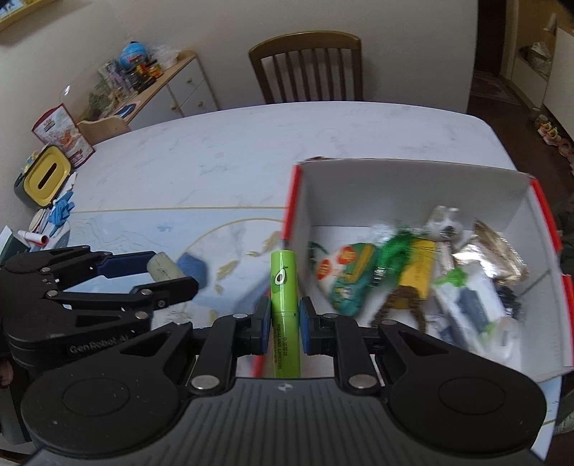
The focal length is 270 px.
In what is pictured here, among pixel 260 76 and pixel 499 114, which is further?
pixel 499 114

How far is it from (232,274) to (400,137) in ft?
1.170

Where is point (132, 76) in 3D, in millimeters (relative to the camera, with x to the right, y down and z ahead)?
(-647, -698, 858)

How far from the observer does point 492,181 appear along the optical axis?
222mm

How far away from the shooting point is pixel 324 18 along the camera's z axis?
2.633 ft

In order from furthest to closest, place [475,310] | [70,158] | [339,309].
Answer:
[70,158], [339,309], [475,310]

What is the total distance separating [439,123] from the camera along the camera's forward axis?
1.375ft

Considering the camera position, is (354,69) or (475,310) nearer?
(475,310)

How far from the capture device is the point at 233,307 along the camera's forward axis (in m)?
0.315

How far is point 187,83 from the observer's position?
0.981 meters

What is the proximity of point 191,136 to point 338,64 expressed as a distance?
726mm

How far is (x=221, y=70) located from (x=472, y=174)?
48.53 inches

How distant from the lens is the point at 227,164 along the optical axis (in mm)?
467

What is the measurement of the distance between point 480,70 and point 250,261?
3093mm

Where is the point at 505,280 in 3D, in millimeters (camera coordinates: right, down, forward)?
(228, 42, 204)

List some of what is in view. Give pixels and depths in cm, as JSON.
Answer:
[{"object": "red box", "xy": [405, 186], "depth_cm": 26.4}, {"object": "green tube", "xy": [283, 287], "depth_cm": 14.5}]

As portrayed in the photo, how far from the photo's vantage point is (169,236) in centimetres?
40.2

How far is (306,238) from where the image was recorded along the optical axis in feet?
0.990
